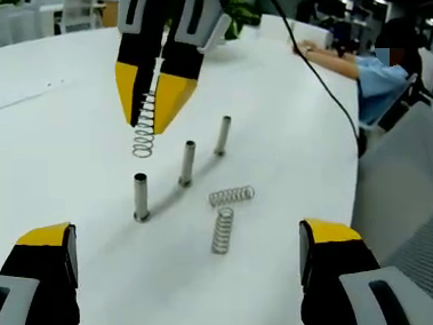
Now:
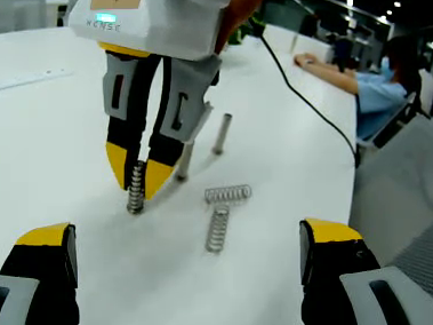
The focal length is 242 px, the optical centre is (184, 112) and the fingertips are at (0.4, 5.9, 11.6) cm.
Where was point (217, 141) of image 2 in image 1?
[219, 143]
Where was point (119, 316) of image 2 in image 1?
[129, 319]
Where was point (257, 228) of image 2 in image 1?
[262, 228]
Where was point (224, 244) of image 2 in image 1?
[229, 246]
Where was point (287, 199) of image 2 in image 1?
[291, 198]
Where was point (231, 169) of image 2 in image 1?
[233, 171]
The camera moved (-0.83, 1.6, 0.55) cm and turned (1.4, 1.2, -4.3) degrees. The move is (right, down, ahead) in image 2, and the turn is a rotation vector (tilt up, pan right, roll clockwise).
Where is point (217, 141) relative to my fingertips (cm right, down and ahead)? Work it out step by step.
In image 1: (219, 143)
Lens distortion: too large to triangulate
Depth by eye ≈ 33.4 cm
Right of the camera = (x - centre x) * depth / focal length = (217 - 184) * 33.4 / 242 = 4.6 cm
Down from the camera = (y - centre y) * depth / focal length = (141 - 112) * 33.4 / 242 = 4.0 cm
From the fingertips = (right, down, depth) - fingertips = (4.6, 4.0, 33.4) - (0.4, 5.9, 11.6) = (4.2, -1.9, 21.8) cm
Is that point where the fingertips would close? no
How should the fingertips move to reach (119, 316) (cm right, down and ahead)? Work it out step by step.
In image 1: (129, 319)
Lens distortion: too large to triangulate
Depth by eye ≈ 12.4 cm
Right of the camera ≈ -4.7 cm
Down from the camera ≈ 14.7 cm
From the fingertips = (right, down, depth) - fingertips = (-4.7, 14.7, 12.4) - (0.4, 5.9, 11.6) = (-5.1, 8.8, 0.8) cm
Is that point where the fingertips would close? no
